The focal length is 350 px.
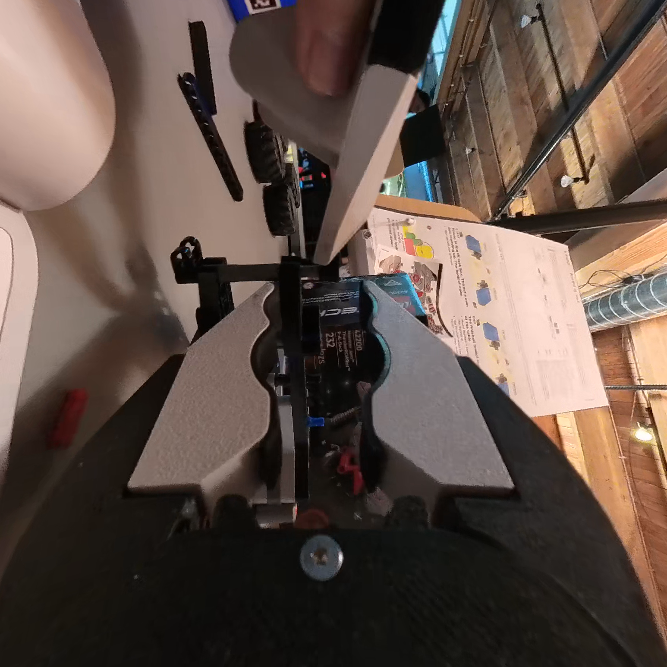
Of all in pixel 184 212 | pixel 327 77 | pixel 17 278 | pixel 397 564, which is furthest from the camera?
pixel 184 212

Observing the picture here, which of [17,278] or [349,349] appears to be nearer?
[17,278]

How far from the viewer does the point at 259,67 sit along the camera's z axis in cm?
10.4

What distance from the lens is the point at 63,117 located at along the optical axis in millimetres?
70

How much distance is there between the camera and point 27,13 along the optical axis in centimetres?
6.2

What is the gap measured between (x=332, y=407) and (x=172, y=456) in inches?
9.02

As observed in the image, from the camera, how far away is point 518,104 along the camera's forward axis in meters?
4.67

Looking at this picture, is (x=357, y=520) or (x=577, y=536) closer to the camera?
(x=577, y=536)

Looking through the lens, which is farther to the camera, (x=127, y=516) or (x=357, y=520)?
(x=357, y=520)

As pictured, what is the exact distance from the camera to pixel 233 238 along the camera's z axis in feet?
0.80

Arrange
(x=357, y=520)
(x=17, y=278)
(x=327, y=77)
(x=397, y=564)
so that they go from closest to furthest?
(x=397, y=564) → (x=17, y=278) → (x=327, y=77) → (x=357, y=520)

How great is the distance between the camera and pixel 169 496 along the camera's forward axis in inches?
2.44

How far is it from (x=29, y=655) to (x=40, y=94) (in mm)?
92

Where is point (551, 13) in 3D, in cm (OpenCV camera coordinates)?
(247.4, -367.3, 387.7)

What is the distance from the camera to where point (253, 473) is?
0.07m

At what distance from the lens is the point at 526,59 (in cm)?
449.8

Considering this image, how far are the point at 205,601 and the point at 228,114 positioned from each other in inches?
12.05

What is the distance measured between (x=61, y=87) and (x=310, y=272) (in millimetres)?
89

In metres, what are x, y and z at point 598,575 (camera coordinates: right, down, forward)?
(0.039, 0.036, 0.055)

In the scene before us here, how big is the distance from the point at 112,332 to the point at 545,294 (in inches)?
24.14

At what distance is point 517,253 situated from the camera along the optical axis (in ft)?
1.81

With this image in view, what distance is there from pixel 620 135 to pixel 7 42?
4470mm

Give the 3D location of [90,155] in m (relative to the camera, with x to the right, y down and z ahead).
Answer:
(-0.059, -0.043, 0.079)
